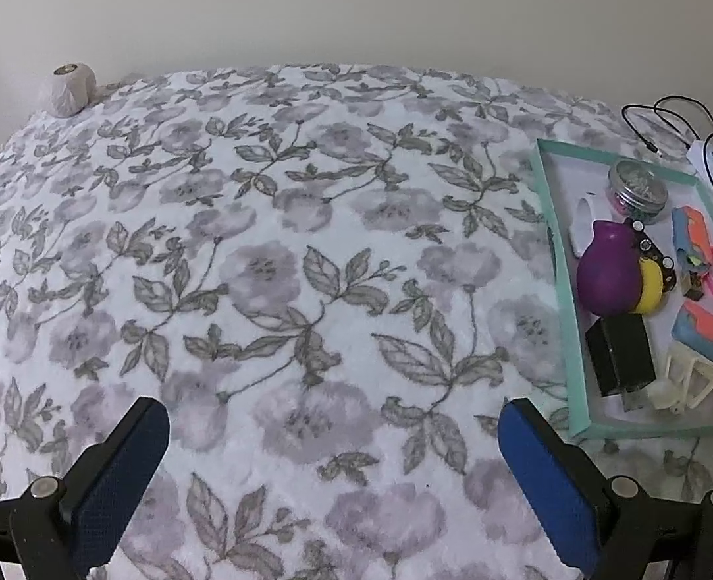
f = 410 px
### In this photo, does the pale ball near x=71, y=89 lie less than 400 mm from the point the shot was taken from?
no

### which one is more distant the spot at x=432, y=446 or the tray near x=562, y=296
the tray near x=562, y=296

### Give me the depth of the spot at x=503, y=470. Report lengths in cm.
22.4 cm

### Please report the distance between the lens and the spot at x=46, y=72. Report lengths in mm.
611 mm

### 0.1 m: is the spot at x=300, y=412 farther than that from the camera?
yes

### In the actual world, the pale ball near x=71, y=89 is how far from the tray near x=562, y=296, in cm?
76.9 cm

